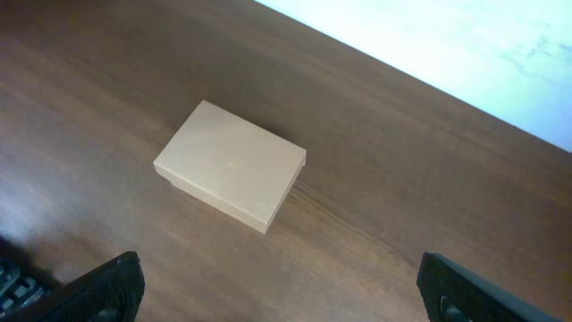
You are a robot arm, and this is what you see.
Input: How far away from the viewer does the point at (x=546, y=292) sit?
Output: about 50.8 centimeters
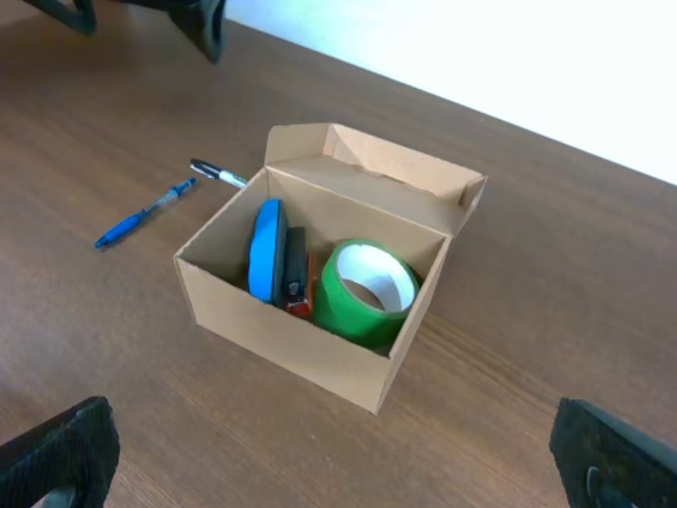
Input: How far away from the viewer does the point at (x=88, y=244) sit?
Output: about 50.2 centimeters
